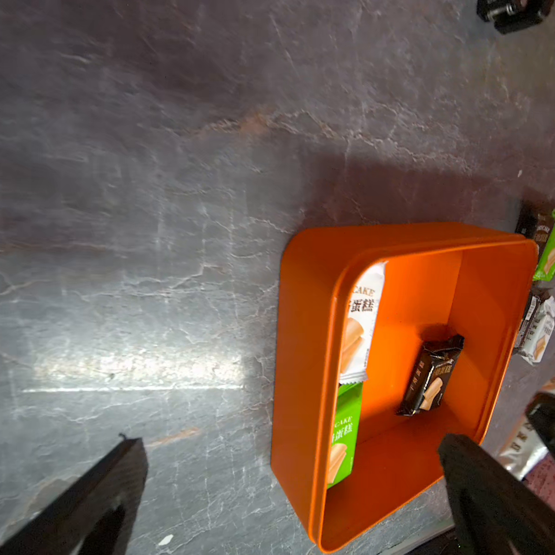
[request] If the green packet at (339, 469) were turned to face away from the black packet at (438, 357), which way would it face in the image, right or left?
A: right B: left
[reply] B
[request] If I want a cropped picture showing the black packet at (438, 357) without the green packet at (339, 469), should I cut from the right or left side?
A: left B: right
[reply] A
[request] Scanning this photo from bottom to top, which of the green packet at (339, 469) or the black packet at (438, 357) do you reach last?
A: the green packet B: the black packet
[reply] B
